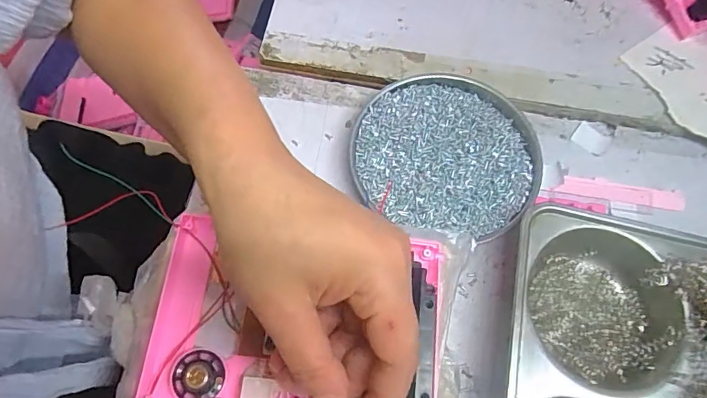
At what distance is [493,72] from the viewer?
1.278 ft

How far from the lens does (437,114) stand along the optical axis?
1.192 ft

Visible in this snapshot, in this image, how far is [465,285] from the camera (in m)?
0.332

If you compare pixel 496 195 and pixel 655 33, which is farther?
pixel 655 33

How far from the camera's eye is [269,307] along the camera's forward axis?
19.8 cm

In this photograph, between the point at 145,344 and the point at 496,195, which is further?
the point at 496,195

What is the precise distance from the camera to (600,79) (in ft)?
1.285

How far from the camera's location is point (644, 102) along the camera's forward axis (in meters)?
0.383

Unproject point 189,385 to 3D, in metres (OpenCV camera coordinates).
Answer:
(-0.090, 0.102, 0.260)

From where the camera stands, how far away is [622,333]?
30.4cm

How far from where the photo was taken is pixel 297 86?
391mm

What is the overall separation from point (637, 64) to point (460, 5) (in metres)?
0.155

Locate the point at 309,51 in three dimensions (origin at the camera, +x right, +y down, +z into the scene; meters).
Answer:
(-0.036, -0.120, 0.389)

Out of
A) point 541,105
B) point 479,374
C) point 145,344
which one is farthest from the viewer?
point 541,105

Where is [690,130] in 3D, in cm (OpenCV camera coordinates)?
(26.0, -5.3, 36.8)

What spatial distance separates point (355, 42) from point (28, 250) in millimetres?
274

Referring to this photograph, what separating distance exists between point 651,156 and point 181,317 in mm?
365

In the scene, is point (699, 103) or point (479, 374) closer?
point (479, 374)

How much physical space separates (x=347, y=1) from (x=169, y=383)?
1.068ft

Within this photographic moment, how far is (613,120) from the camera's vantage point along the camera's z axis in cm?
38.1

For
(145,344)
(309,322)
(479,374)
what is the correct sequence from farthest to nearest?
(479,374)
(145,344)
(309,322)

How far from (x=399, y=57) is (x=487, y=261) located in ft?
0.586

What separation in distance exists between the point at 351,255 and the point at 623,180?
0.274 meters
